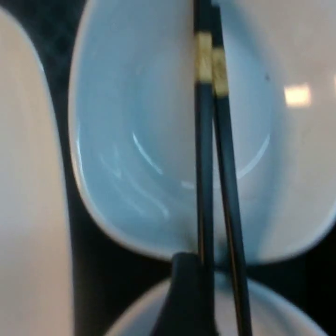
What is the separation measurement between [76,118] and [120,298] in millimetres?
91

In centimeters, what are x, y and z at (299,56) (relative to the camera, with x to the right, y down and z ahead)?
(6.2, -5.3, 20.8)

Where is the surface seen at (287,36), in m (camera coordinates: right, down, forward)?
(0.057, -0.063, 0.209)

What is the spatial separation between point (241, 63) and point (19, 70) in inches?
4.23

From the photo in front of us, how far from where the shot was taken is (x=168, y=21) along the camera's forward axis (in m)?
0.204

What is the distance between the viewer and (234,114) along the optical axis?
21.3 centimetres

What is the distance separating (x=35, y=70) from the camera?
0.197 metres

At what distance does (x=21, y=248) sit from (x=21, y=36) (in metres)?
0.101

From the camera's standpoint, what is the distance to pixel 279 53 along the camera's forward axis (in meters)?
0.213

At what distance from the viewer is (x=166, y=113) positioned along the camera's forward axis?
0.683 ft

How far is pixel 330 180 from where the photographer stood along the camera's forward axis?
0.659 feet

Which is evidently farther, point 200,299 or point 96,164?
point 96,164

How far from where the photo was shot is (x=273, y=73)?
0.704 feet

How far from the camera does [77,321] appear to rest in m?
0.203

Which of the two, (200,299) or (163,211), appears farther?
(163,211)

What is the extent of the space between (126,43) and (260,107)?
0.240ft
